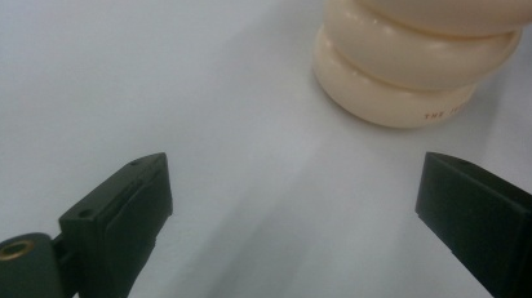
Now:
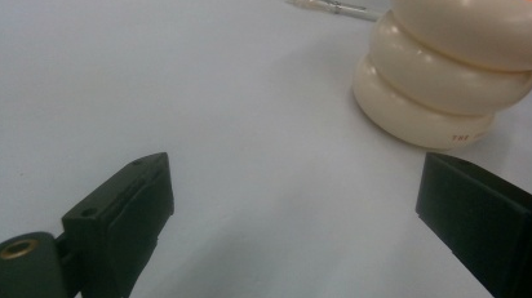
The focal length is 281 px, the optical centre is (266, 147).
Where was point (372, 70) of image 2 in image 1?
[328, 44]
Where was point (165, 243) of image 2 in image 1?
hidden
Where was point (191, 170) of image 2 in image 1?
hidden
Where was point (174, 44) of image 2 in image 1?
[109, 39]
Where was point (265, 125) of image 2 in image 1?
[215, 126]
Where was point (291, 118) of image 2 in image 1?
[244, 112]
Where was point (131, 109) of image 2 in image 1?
[60, 129]
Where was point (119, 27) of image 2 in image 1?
[42, 26]
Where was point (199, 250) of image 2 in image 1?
[142, 291]
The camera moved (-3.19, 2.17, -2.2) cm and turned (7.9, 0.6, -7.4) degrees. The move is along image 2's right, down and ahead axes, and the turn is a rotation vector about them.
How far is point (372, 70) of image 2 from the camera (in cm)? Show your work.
In image 1: (328, 44)
Lens distortion: small
Without the rotation = (328, 44) rotated by (-7.9, -0.6, 7.4) degrees = (332, 94)
Disparity in x = 332 - 372 = -40 px
Pixels from centre = 332 - 266 = 66 px
Depth = (focal length * move right - pixels from centre * move ahead) / disparity = (281 * (-3.19) - 66 * (-2.2)) / (-40) = (-896.39 - (-145.2)) / (-40) = -751.19 / (-40) = 18.8 cm
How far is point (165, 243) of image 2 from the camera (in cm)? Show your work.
In image 1: hidden, so can't triangulate
Estimated depth: about 13.3 cm
